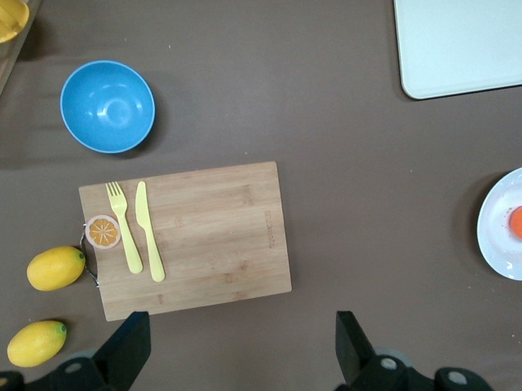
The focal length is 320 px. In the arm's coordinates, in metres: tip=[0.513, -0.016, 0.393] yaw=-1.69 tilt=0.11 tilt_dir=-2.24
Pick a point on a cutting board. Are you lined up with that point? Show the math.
Cutting board: pixel (212, 236)
Spot straight below the gripper: (236, 203)
Error right in the picture ≈ -0.045 m
Error up in the picture ≈ -0.057 m
Picture right, in the arm's axes = (cos(yaw), sin(yaw)) = (cos(-1.69), sin(-1.69)) = (-0.119, -0.993)
Picture up, in the arm's axes = (-sin(yaw), cos(yaw)) = (0.993, -0.119)
Move = error right × picture right + error up × picture up = -0.045 × (-0.119, -0.993) + (-0.057) × (0.993, -0.119) = (-0.051, 0.051) m
New position = tip + move = (0.513, -0.016) + (-0.051, 0.051) = (0.462, 0.035) m
Distance to move = √((-0.051)² + 0.051²) = 0.072 m
Lined up (within 0.02 m)? 0.072 ≥ 0.02, so no
